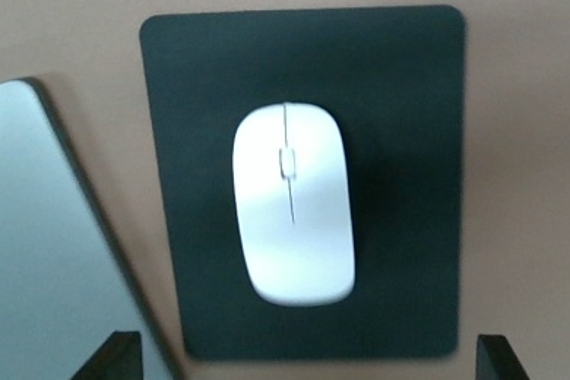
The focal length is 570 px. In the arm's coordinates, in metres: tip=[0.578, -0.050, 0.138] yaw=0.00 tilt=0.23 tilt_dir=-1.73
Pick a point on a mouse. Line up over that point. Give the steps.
Mouse: pixel (294, 203)
Where the gripper would land: (335, 176)
Gap right in the picture ≈ -0.021 m
Gap up in the picture ≈ -0.013 m
Picture right, in the arm's axes = (cos(yaw), sin(yaw)) = (cos(0.00), sin(0.00)) = (1.000, 0.000)
Picture up, in the arm's axes = (-sin(yaw), cos(yaw)) = (0.000, 1.000)
Move = gap right × picture right + gap up × picture up = -0.021 × (1.000, 0.000) + (-0.013) × (0.000, 1.000) = (-0.021, -0.013) m
Target = tip + move = (0.578, -0.050) + (-0.021, -0.013) = (0.557, -0.063) m
Distance to move = √((-0.021)² + (-0.013)²) = 0.025 m
Lined up before the move (within 0.02 m)? 0.025 ≥ 0.02, so no
